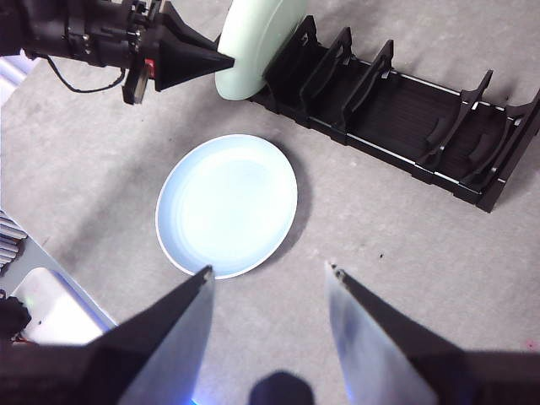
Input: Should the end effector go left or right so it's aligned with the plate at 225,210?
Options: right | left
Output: left
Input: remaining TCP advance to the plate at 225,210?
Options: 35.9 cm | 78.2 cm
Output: 35.9 cm
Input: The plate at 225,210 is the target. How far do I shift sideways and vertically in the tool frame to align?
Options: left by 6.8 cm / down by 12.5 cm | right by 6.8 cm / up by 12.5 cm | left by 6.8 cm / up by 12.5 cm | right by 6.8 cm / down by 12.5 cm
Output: left by 6.8 cm / down by 12.5 cm
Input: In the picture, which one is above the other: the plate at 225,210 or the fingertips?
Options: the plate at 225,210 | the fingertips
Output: the plate at 225,210
